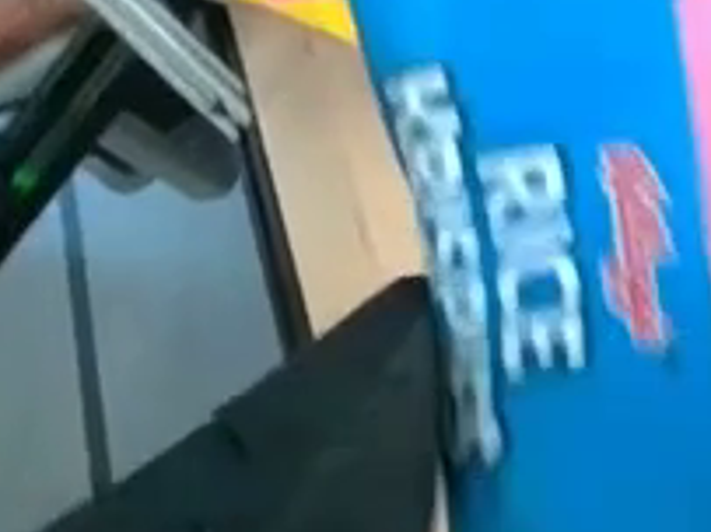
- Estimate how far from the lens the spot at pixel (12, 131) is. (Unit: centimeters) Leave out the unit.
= 80.9
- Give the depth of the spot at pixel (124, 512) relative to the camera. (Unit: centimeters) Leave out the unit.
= 6.8
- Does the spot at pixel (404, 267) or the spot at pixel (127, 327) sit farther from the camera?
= spot at pixel (127, 327)
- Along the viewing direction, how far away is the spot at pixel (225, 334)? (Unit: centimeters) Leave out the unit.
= 225.5
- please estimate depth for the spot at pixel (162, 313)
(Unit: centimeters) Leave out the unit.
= 246.5
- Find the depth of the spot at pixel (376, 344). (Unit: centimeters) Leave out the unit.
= 9.0
